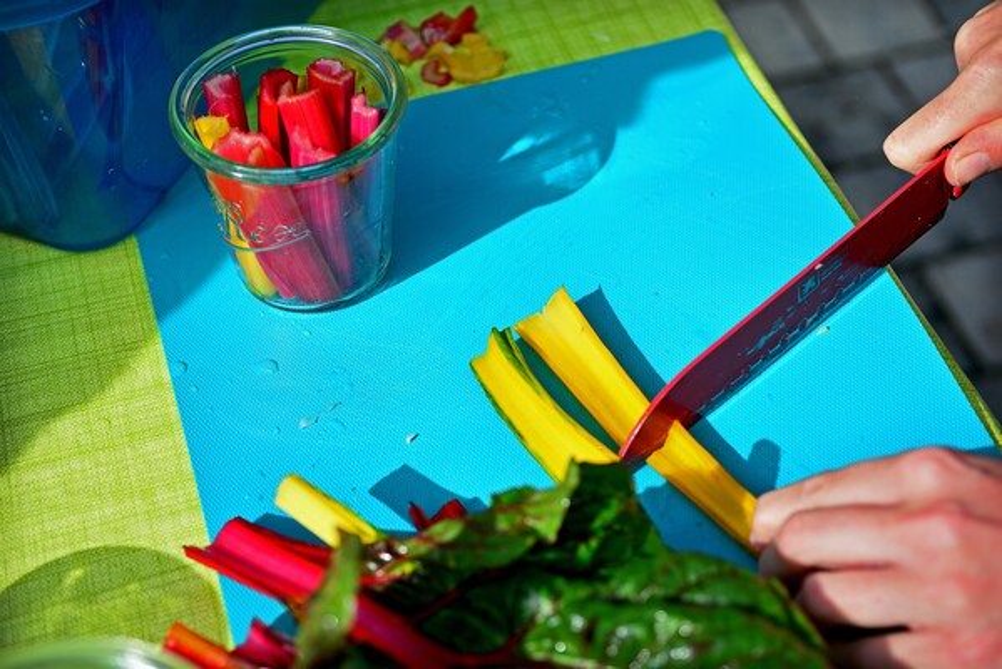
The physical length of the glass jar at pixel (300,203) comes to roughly 0.099 m.
